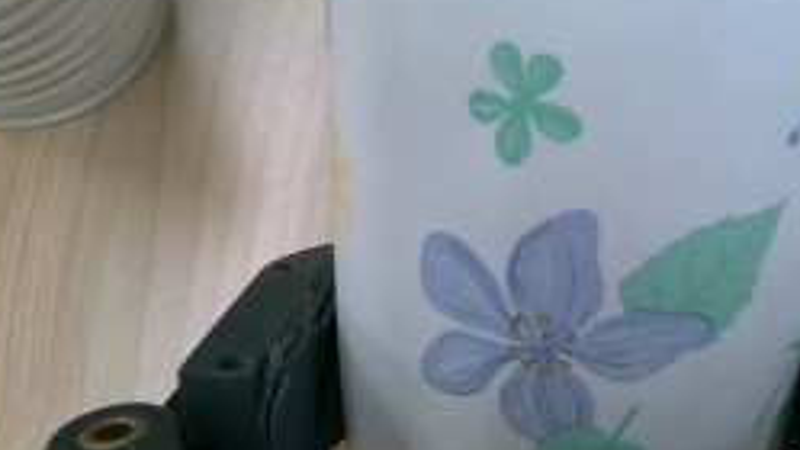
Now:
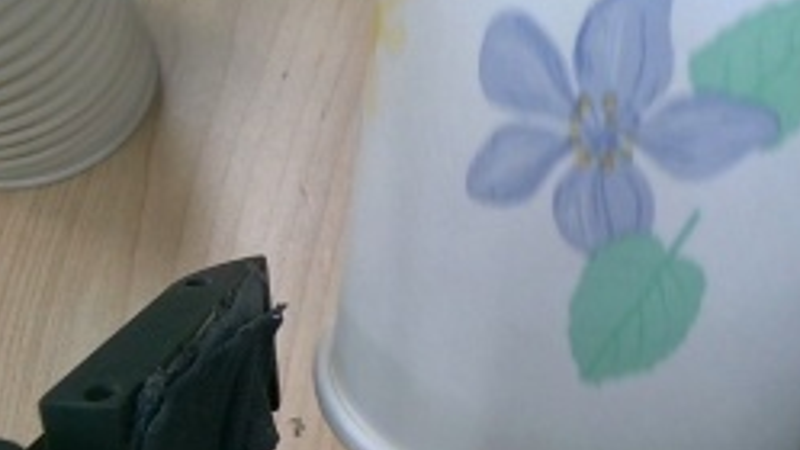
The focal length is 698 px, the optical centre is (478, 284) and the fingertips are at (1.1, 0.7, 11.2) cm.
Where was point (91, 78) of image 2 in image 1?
[98, 6]
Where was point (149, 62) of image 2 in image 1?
out of view
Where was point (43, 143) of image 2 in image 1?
[54, 79]
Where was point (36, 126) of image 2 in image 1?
[47, 66]
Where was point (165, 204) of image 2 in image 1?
[186, 140]
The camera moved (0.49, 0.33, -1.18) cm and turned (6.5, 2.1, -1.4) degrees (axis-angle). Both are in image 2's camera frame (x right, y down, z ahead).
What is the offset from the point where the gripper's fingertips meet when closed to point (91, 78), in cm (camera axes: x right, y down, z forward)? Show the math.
Match in image 1: (98, 6)
Lens distortion: small
Without the rotation = (98, 6) rotated by (-6.5, -2.1, 1.4) degrees = (86, 80)
Disparity in x = 86 - 91 = -5 px, too small to triangulate
Depth: about 17.1 cm
Right of the camera = (x - centre x) * depth / focal length = (91 - 478) * 17.1 / 698 = -9.5 cm
Down from the camera = (y - centre y) * depth / focal length = (78 - 284) * 17.1 / 698 = -5.0 cm
Offset = (right, down, depth) - fingertips = (-9.5, -5.0, 17.1) - (1.1, 0.7, 11.2) = (-10.6, -5.7, 5.9) cm
Is that point where the fingertips would close? no
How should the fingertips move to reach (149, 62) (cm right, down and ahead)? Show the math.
Match in image 1: out of view, so can't triangulate
Depth: about 19.6 cm
Right of the camera = (x - centre x) * depth / focal length = (149 - 478) * 19.6 / 698 = -9.2 cm
Down from the camera = (y - centre y) * depth / focal length = (62 - 284) * 19.6 / 698 = -6.2 cm
Offset = (right, down, depth) - fingertips = (-9.2, -6.2, 19.6) - (1.1, 0.7, 11.2) = (-10.3, -6.9, 8.4) cm
Is that point where the fingertips would close? no
